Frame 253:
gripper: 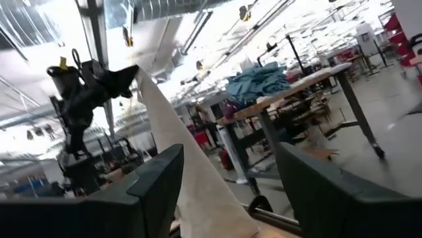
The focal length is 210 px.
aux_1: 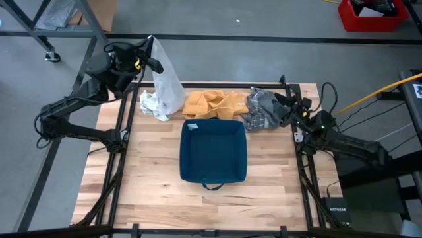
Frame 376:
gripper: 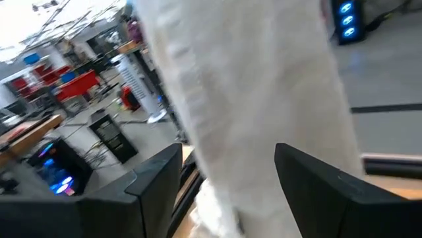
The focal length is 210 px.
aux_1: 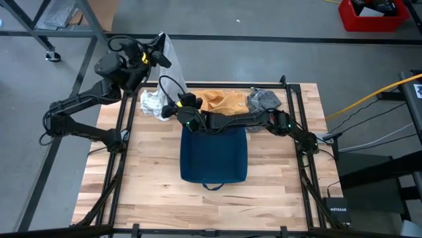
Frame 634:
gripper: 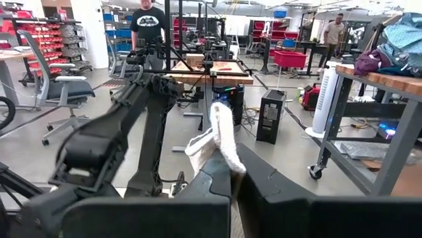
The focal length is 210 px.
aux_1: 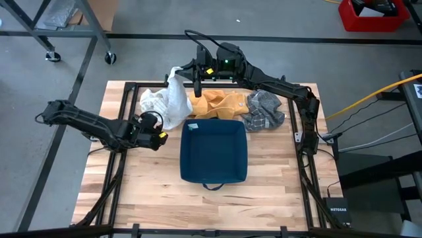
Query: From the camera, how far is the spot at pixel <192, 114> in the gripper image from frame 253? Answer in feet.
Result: 18.8 feet
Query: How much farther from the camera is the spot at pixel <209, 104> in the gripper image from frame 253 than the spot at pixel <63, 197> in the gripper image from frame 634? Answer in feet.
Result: 18.3 feet
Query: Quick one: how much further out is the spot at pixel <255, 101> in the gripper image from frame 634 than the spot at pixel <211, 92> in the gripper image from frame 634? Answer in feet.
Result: 5.8 feet
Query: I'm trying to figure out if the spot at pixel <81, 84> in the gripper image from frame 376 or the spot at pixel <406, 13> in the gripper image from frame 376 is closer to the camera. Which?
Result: the spot at pixel <406, 13> in the gripper image from frame 376
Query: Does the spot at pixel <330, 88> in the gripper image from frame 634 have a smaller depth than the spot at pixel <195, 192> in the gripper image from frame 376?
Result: no
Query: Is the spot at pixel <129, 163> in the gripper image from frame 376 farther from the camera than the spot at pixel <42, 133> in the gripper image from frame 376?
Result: yes
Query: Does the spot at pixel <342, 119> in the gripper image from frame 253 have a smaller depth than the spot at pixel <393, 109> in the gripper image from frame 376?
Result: no
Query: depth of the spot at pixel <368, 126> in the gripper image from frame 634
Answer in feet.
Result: 10.0 feet
